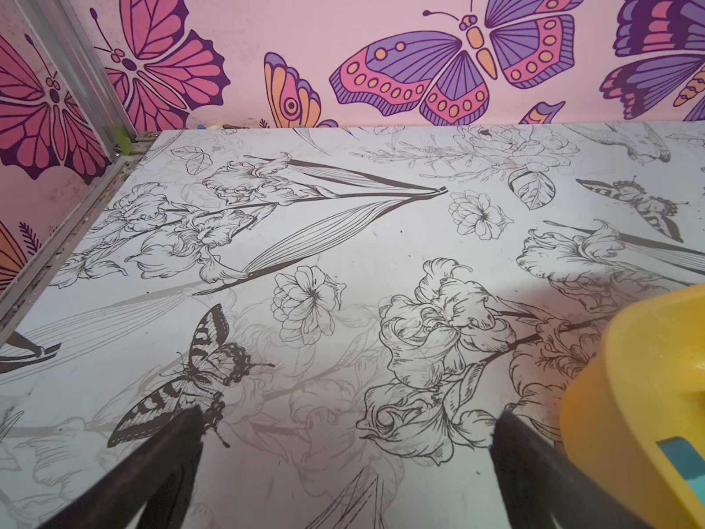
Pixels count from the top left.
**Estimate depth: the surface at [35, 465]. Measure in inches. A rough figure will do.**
roughly 6 in

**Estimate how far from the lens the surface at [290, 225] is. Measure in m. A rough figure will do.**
roughly 0.28 m

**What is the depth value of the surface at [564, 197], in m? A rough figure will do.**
roughly 0.29 m

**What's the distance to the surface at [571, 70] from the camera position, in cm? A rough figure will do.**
roughly 36 cm

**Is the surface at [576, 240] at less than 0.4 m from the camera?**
yes

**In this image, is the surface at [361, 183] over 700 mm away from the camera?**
no

